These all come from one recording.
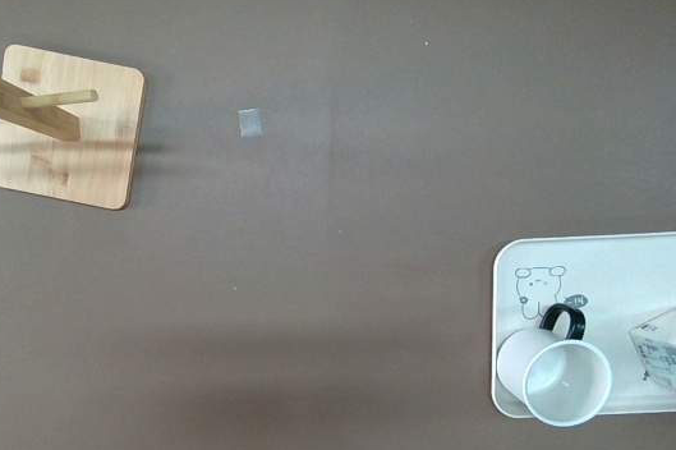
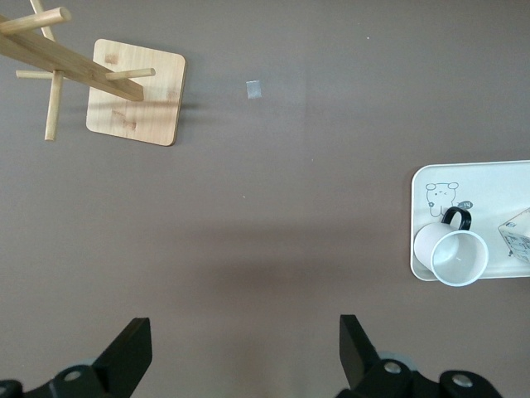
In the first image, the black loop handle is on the right.
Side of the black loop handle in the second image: right.
